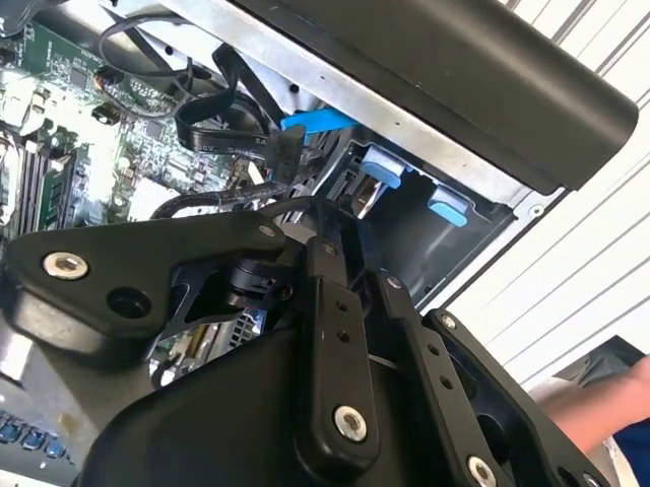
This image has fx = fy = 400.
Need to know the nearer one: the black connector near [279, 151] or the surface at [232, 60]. The black connector near [279, 151].
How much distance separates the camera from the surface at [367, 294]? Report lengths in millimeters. 124 mm.
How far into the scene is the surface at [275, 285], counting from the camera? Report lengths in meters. 0.113 m.
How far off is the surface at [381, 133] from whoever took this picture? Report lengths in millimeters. 134 mm.
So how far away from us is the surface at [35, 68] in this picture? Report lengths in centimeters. 28.6 cm.
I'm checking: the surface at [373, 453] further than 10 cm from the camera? Nope.
